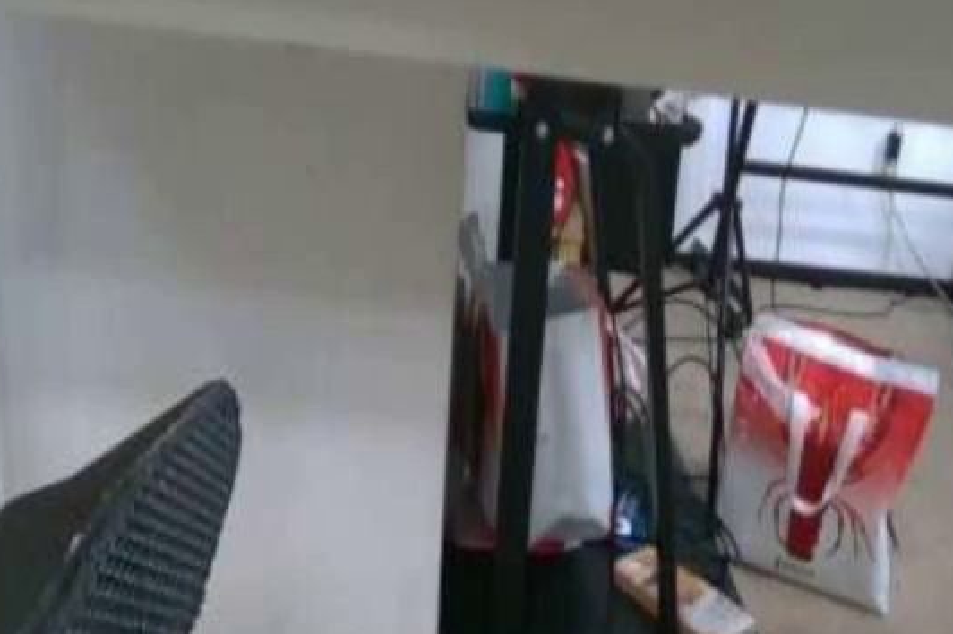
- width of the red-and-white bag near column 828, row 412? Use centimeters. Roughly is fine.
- Approx. 26cm.
